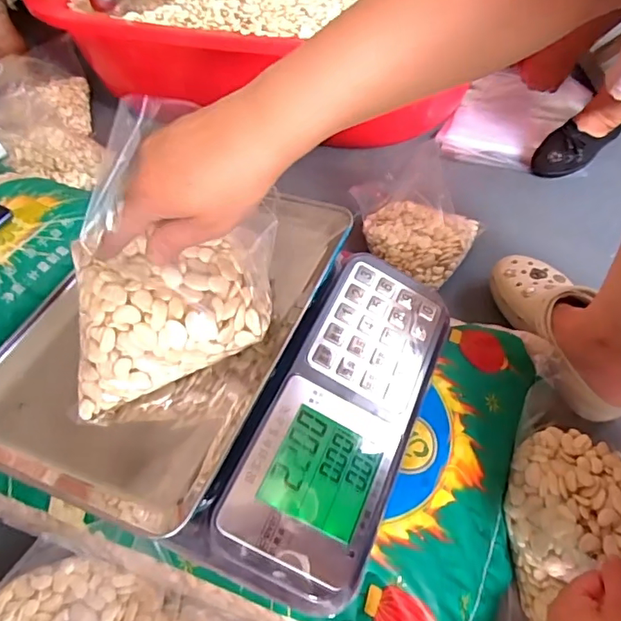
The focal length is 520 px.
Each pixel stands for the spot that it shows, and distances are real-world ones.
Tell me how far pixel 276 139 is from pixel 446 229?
0.53 meters

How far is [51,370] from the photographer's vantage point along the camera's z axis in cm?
47.1

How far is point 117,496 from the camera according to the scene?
14.84 inches

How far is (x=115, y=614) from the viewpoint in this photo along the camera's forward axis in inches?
19.93

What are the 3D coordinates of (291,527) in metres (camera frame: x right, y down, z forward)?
(-0.013, 0.168, 0.404)

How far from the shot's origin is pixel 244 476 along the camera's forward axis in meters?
0.41

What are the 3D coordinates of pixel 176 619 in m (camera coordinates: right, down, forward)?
(-0.123, 0.287, 0.498)

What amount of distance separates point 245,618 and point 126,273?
0.33 m

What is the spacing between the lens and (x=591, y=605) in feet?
1.15

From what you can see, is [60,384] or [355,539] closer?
[355,539]

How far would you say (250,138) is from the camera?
29.7cm

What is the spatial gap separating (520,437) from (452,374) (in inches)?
4.15

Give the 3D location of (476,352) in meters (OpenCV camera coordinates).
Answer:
(0.187, 0.047, 0.563)

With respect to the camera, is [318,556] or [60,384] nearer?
[318,556]

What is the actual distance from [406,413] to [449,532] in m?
0.11

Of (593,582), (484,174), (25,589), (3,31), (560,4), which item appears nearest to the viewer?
(560,4)

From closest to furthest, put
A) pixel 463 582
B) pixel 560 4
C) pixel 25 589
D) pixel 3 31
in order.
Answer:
pixel 560 4
pixel 463 582
pixel 25 589
pixel 3 31

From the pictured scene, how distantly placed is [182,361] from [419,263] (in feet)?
1.45

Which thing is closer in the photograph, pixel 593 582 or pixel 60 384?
pixel 593 582

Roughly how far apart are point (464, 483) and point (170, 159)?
382mm

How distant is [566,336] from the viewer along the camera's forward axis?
1.950ft

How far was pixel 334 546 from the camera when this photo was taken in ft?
1.32

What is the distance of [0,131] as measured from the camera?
101.1 centimetres
